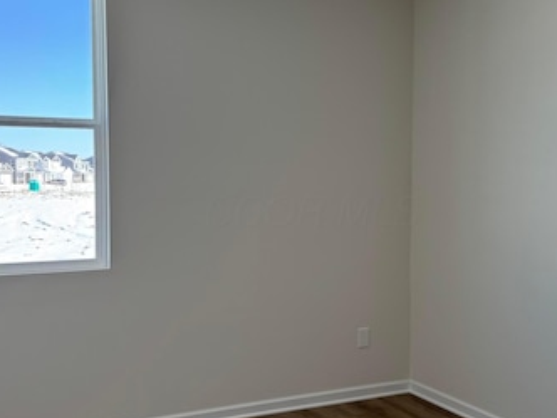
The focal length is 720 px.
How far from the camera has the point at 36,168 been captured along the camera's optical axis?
3627 millimetres

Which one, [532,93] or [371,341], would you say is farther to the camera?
[371,341]

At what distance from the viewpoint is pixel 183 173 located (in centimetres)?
386

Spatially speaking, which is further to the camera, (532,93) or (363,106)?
(363,106)

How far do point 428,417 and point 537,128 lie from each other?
1.73 m

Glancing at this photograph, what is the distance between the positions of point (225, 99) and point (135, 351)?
143 cm

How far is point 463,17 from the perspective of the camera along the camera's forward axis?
402 centimetres

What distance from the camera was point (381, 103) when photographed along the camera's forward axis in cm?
437

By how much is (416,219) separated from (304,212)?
77cm

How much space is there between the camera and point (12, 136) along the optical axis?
3582 millimetres

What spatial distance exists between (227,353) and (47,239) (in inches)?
45.0

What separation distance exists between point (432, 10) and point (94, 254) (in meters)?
2.41

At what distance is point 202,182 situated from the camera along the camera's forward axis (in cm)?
391

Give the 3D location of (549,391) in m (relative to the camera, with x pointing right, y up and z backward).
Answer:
(1.34, -0.90, -3.48)

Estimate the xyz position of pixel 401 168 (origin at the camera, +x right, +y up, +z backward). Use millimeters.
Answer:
(774, 252, -4460)

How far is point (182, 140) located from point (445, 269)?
1707 millimetres

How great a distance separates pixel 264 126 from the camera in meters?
4.05

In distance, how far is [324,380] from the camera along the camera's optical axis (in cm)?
427

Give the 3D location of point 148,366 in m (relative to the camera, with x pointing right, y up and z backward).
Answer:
(-0.68, -0.83, -3.83)

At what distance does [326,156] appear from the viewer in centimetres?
422
